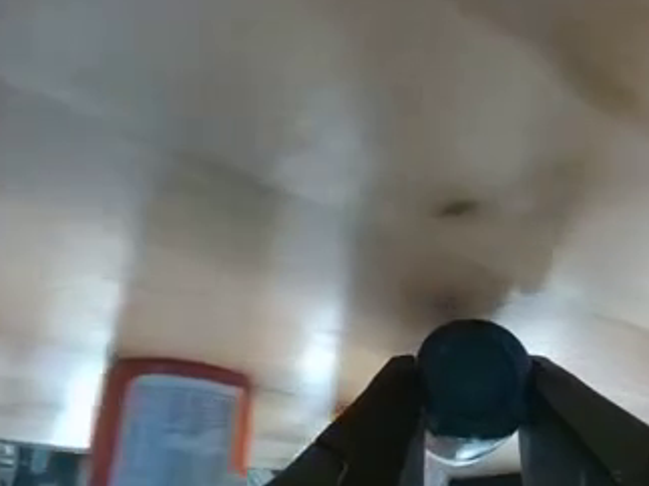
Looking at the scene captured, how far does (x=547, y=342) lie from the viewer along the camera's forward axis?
0.377 ft

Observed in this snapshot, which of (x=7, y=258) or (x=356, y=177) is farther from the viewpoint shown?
(x=7, y=258)

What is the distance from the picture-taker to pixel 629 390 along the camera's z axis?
5.62 inches

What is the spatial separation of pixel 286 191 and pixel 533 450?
5.3cm

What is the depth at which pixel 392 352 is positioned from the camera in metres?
0.131

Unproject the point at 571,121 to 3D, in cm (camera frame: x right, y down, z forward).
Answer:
(2.3, -1.1, 5.9)

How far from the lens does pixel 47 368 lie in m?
0.164

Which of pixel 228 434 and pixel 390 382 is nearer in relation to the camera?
pixel 390 382

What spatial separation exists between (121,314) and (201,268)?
0.095 feet

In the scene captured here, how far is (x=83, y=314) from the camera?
12.2 cm

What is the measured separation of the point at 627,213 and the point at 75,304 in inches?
3.57

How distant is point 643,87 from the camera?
0.176 ft

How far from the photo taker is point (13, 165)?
0.078m

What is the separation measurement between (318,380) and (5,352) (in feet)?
0.224

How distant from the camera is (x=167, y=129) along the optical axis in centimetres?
6.8

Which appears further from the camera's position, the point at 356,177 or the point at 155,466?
the point at 155,466

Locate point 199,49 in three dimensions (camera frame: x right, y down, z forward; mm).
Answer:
(-10, -16, 57)

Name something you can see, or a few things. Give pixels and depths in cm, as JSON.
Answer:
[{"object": "red-labelled bottle", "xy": [173, 438], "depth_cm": 14.0}]
